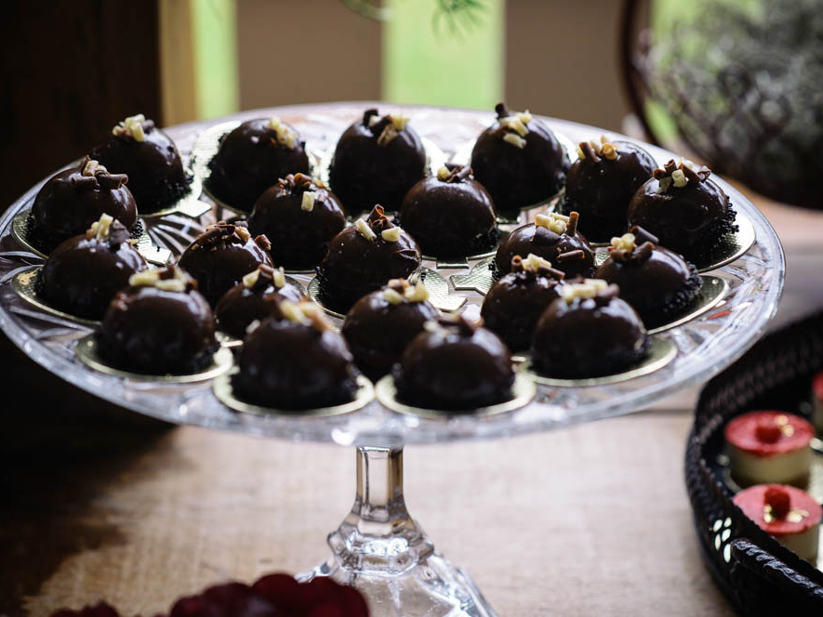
Estimate how far the point at (x=604, y=379) lies from the glass stem at (x=379, y=518) in the physical scene.
Approximately 17.2 cm
Estimate depth: the gold foil cup at (x=259, y=411).
Approximately 65.2 cm
What's nearer the camera in this picture, the glass stem or the scalloped glass rim?
The scalloped glass rim
